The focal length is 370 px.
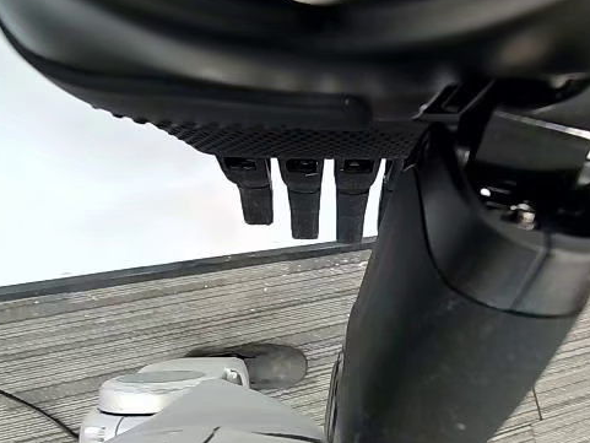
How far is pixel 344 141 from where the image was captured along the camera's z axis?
0.09 m

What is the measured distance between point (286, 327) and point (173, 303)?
0.580 ft

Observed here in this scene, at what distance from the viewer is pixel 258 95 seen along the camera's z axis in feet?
0.20

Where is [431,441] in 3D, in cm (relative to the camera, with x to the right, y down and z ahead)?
(2.6, 4.2, 6.8)

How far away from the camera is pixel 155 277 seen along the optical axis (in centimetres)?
57.5

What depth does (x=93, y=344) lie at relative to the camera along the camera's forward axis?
1.938ft

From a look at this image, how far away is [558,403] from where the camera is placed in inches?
23.50

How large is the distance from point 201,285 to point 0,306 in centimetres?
28.3

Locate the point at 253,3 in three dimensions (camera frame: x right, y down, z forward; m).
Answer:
(-0.005, -0.028, 0.049)

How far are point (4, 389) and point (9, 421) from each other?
1.82 inches

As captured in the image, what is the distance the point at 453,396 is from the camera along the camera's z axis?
0.06m

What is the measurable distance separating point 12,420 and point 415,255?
730mm

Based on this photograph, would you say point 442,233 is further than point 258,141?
No

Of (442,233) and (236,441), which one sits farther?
(236,441)

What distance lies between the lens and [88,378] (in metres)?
0.59

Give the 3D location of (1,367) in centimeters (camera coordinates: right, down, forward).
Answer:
(-42.2, 21.2, 58.8)

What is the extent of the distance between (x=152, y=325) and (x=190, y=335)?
0.190ft

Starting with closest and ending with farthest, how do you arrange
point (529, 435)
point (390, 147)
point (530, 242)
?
point (530, 242) < point (390, 147) < point (529, 435)

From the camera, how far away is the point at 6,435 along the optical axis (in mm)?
579

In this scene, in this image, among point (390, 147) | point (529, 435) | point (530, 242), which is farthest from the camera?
point (529, 435)

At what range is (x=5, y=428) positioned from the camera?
580 mm

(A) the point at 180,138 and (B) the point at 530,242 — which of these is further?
(A) the point at 180,138
